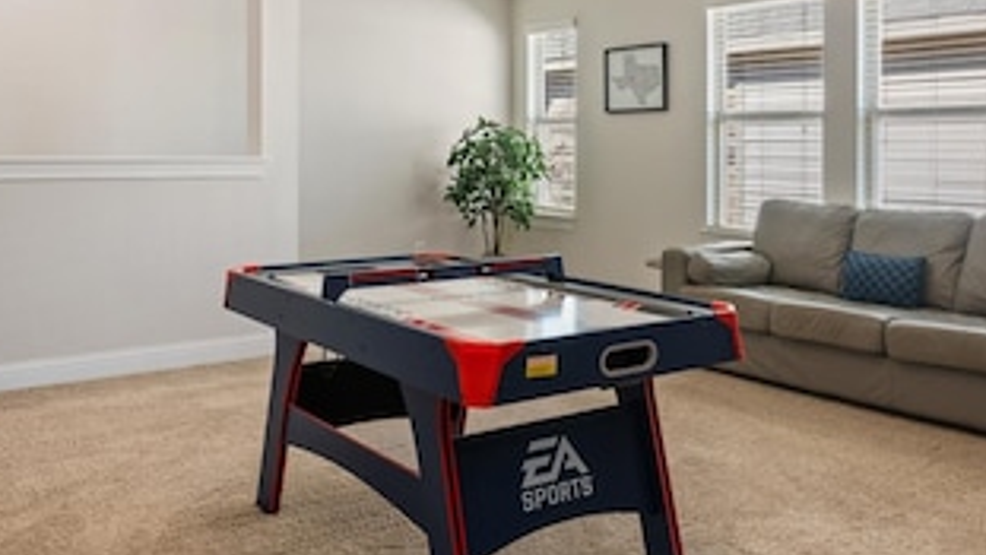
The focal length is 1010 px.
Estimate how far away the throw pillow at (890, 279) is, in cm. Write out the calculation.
Endpoints: (840, 275), (928, 284)
Physical span: about 40.5 cm
Apparent span = sqrt((928 - 840)^2 + (284 - 275)^2) = 88 px
Depth = focal length * physical span / apparent span = 1010 * 40.5 / 88 = 464.8 cm
